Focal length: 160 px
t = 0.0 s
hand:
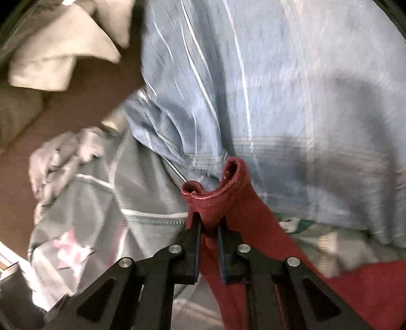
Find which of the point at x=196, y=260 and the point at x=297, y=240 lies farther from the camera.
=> The point at x=297, y=240
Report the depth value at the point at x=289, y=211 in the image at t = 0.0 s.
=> 17.0 cm
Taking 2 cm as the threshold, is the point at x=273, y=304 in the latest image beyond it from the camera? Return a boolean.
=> True
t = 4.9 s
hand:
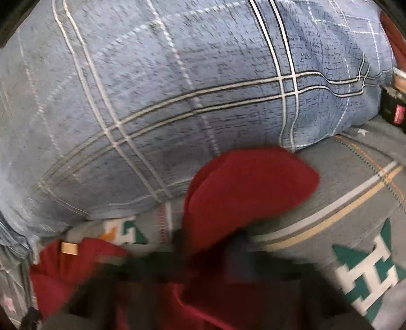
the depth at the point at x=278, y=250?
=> 10.9 cm
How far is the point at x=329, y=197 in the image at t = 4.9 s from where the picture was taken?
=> 11.7 cm
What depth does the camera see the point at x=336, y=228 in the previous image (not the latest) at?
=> 12.7 cm
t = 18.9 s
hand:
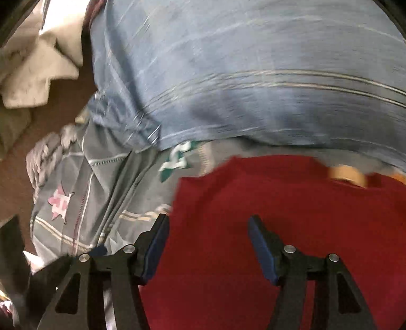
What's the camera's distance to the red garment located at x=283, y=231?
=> 16.0 cm
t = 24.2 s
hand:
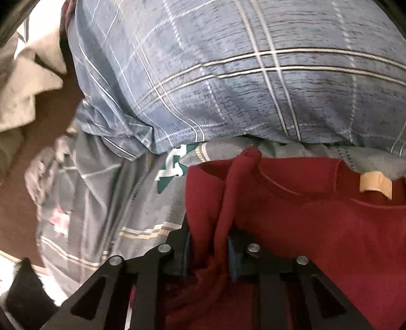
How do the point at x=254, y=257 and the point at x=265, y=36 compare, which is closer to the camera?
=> The point at x=254, y=257
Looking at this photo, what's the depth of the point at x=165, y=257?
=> 7.4 cm
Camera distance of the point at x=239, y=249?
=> 7.8 cm
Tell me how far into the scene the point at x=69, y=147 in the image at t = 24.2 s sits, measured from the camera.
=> 35.2 cm
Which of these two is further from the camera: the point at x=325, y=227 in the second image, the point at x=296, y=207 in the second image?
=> The point at x=296, y=207 in the second image
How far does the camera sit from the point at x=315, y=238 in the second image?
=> 10.0 cm
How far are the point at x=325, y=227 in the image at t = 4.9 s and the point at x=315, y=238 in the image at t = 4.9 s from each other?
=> 1.4 cm
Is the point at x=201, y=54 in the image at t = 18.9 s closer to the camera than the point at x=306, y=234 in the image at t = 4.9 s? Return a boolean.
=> False
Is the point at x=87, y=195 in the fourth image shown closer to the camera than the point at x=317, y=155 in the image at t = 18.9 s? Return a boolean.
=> False
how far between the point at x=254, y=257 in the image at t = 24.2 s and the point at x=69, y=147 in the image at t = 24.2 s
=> 51.0 cm
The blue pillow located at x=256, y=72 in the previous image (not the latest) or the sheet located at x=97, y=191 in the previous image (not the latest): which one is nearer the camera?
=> The blue pillow
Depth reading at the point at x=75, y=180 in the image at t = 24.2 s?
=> 32.1 cm
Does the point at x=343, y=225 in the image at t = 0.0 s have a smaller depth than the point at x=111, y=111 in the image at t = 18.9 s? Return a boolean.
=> True
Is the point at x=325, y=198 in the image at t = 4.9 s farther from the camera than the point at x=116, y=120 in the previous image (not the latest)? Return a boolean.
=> False
